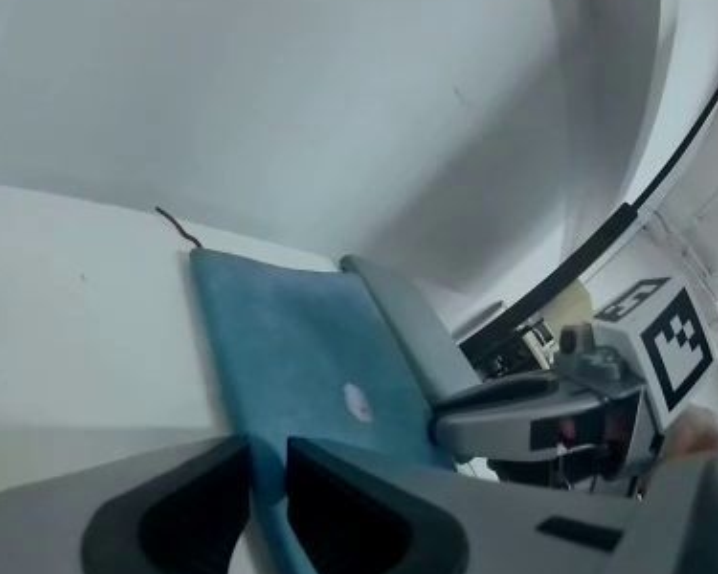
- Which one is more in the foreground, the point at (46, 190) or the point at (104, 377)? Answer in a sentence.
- The closer one is the point at (104, 377).
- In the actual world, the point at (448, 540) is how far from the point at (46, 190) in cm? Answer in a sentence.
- That's roughly 43.0 cm.
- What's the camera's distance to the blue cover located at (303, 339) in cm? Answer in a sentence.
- I'd estimate 15.3 cm.
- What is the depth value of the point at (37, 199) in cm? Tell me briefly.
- Somewhere near 8.9 cm.
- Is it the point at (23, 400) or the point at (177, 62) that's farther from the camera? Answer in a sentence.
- My answer is the point at (177, 62).
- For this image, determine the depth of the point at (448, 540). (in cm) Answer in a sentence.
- The camera is 4.6 cm from the point at (448, 540).
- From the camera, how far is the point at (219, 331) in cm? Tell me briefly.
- Around 12.5 cm.
